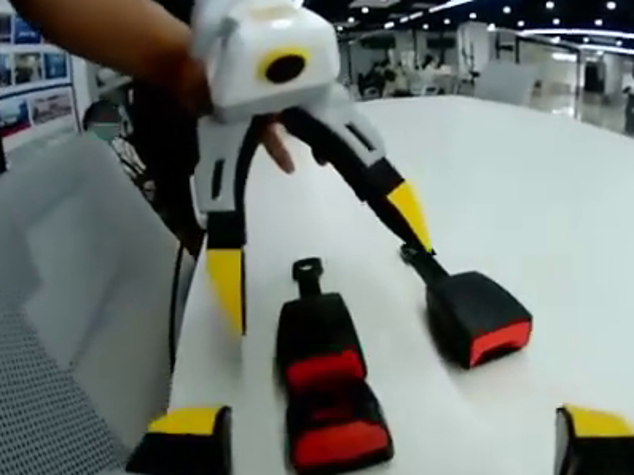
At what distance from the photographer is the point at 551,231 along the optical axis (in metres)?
0.301

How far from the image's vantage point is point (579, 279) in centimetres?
22.6

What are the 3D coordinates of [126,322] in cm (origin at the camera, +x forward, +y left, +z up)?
(23.7, 15.9, -6.4)

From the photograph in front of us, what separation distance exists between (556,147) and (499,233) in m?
0.490

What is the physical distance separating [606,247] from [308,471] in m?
0.348

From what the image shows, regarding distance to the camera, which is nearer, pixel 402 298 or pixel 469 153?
pixel 402 298

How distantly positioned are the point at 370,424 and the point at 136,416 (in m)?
0.170

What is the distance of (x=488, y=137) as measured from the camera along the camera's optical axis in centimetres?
69.7

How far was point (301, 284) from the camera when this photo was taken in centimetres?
28.7

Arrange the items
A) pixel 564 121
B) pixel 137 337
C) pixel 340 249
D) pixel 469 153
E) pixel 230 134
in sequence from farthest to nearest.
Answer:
pixel 564 121
pixel 469 153
pixel 340 249
pixel 137 337
pixel 230 134

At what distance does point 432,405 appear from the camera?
0.165m

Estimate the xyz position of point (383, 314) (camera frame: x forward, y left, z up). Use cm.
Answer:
(24.2, -4.8, -5.7)

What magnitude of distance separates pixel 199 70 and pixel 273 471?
0.255m

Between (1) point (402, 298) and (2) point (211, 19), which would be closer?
(2) point (211, 19)

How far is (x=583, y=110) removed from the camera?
3827 mm

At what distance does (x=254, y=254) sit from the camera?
361 mm

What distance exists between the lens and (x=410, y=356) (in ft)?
0.663

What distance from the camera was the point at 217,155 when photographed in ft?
0.647

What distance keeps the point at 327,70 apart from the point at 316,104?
0.033 metres

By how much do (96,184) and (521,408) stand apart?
384mm

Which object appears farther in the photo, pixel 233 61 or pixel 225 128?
pixel 225 128

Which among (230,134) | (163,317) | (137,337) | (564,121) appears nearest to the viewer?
(230,134)

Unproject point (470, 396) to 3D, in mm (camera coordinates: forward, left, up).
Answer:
(164, -86, -92)
